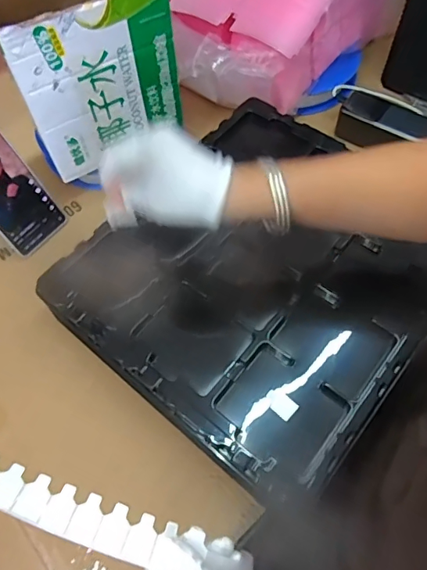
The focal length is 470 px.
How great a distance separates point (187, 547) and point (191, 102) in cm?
61.1

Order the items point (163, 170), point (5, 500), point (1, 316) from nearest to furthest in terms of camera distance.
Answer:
point (5, 500) < point (163, 170) < point (1, 316)

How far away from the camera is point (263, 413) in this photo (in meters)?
0.426

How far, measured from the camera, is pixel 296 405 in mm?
433

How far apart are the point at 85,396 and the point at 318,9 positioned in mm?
534

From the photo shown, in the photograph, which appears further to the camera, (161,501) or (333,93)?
(333,93)

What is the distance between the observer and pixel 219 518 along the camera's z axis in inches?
17.62

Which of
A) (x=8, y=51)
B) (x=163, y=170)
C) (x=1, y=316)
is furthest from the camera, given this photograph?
(x=1, y=316)

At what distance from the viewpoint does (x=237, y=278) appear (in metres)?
0.538

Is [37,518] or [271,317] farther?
[271,317]

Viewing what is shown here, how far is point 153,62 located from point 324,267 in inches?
12.23

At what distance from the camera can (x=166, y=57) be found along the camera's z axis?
0.543 m

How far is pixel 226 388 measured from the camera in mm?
439

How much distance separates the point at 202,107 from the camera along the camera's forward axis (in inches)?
28.46

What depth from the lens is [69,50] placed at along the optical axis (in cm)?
47.3

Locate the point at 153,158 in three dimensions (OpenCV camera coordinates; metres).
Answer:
(-0.049, -0.103, 0.379)

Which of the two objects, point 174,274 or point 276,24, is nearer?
point 174,274

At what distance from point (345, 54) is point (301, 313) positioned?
1.505 ft

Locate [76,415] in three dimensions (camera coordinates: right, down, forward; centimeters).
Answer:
(-13.7, 13.0, 47.8)

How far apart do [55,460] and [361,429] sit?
0.281 metres

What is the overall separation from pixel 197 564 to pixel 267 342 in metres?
0.196

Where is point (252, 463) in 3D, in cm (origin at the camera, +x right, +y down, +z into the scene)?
(3.2, 14.9, 40.2)

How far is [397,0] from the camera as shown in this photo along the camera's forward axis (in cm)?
77.0
